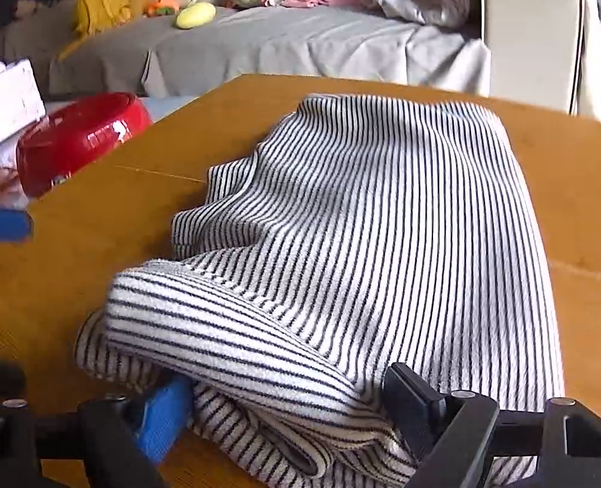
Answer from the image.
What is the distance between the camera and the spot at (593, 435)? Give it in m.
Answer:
around 0.066 m
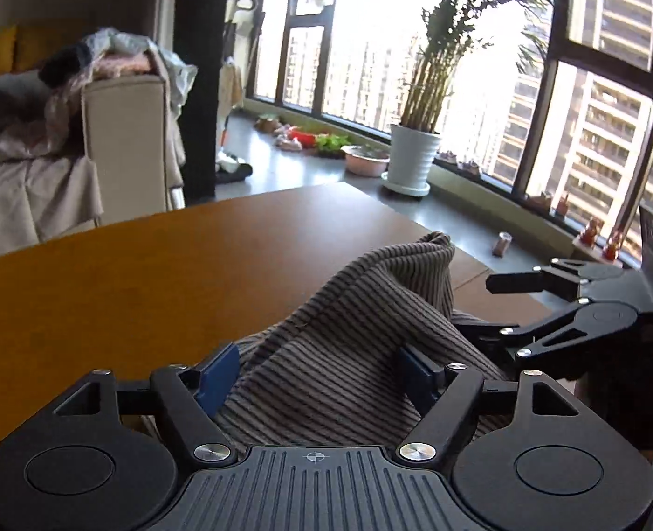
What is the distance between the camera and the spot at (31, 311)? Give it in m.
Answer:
around 0.205 m
